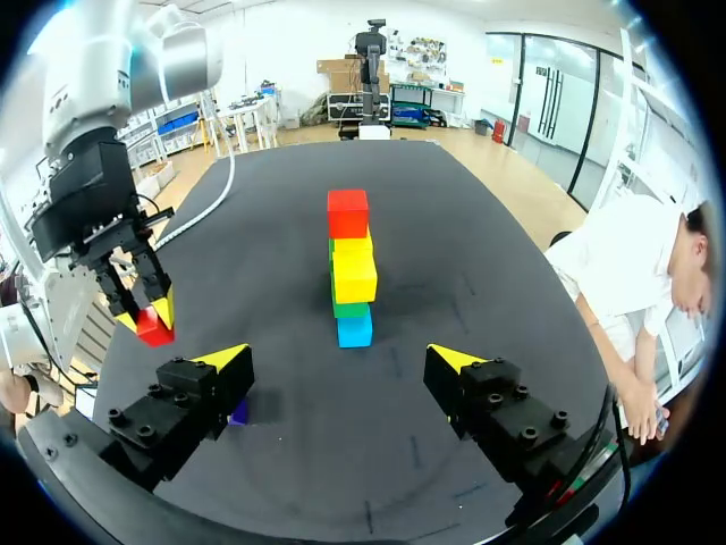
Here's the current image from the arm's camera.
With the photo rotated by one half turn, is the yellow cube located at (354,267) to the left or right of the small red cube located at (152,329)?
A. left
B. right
A
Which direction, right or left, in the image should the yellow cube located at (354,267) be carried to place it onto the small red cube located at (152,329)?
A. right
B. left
B
